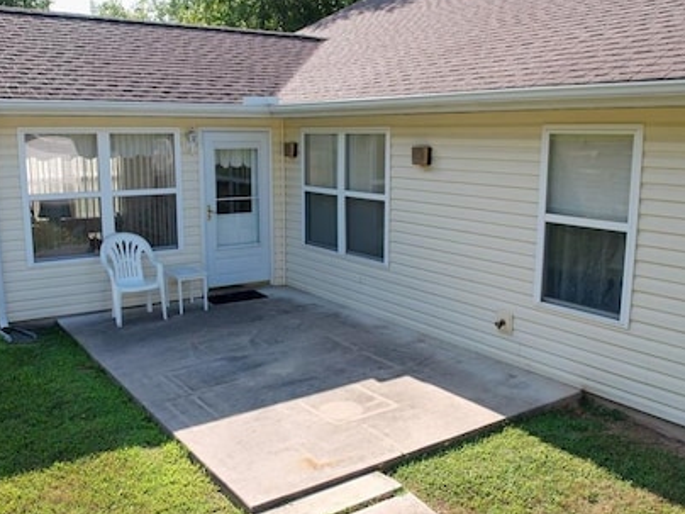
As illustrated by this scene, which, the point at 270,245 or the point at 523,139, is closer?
the point at 523,139

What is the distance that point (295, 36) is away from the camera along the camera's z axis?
34.0ft

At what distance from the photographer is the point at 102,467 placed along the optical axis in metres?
4.03

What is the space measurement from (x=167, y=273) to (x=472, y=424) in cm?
418

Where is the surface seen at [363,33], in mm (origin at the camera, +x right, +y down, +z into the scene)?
(303, -3205, 9532)

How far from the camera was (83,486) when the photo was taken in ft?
12.5

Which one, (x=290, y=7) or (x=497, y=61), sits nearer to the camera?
(x=497, y=61)

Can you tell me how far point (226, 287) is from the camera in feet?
27.3

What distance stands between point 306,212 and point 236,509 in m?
4.94

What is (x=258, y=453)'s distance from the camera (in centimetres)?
415

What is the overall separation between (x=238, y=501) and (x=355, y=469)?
0.72 metres

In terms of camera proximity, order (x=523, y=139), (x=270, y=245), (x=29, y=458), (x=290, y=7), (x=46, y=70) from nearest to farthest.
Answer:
(x=29, y=458) → (x=523, y=139) → (x=46, y=70) → (x=270, y=245) → (x=290, y=7)

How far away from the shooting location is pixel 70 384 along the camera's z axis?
17.5 feet

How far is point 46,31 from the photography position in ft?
26.2

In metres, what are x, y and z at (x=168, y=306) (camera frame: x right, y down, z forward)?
(-1.98, 0.56, 7.57)

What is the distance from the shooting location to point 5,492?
147 inches

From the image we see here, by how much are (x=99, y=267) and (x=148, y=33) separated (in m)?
3.47

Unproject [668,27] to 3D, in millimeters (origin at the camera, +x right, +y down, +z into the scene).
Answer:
(2408, -1688, 4911)

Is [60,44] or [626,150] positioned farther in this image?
[60,44]

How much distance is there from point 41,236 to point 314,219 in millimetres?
3035

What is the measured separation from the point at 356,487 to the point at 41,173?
490 centimetres

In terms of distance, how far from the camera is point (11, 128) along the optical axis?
6.60 meters

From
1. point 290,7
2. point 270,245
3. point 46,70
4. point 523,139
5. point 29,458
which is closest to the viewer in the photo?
point 29,458
